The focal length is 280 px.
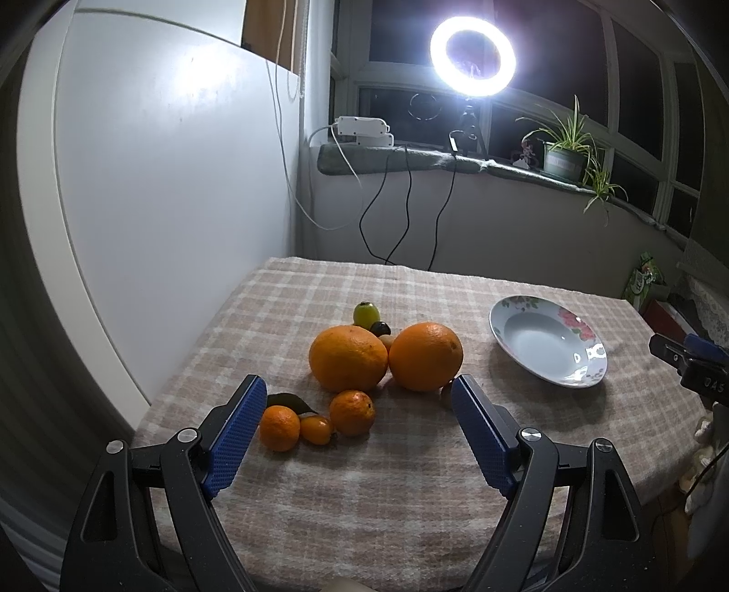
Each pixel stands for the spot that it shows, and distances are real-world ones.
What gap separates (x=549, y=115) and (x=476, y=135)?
897mm

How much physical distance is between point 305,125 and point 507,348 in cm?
68.5

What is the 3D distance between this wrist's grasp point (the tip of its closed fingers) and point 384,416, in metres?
0.13

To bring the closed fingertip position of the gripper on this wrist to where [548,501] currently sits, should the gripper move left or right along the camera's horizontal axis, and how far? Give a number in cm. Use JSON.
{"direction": "right", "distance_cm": 4.6}

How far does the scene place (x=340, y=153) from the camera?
2.048 ft

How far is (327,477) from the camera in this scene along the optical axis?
186 mm

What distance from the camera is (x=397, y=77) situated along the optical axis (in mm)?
1044

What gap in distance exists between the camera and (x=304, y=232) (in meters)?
0.77

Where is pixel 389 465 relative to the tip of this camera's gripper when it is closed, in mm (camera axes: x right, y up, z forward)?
(24, -95, 66)

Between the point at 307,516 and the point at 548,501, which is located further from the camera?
the point at 307,516

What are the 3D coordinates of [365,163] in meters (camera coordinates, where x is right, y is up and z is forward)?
(0.015, 0.348, 0.636)

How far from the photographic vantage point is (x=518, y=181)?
0.61 meters

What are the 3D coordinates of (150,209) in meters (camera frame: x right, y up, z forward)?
(-0.214, 0.096, 0.216)

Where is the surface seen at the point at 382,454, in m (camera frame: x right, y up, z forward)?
(0.020, -0.124, 0.205)

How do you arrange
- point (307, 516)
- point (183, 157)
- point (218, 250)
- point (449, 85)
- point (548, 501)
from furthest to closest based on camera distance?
point (449, 85)
point (218, 250)
point (183, 157)
point (307, 516)
point (548, 501)

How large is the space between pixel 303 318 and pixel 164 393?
199mm

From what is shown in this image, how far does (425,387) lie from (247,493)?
17.7 cm

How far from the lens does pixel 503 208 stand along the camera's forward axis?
0.65 meters

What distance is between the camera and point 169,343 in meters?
0.27

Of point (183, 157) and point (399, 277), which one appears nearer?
point (183, 157)

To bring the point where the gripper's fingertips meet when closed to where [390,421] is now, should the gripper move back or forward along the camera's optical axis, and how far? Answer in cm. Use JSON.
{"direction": "forward", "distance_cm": 10.3}

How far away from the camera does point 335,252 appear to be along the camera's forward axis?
776 millimetres

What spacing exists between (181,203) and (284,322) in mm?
199

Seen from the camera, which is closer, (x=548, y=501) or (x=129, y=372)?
(x=548, y=501)

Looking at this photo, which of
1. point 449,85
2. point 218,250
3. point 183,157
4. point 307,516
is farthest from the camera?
point 449,85

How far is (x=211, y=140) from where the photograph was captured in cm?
29.1

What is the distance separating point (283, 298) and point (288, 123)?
0.43 metres
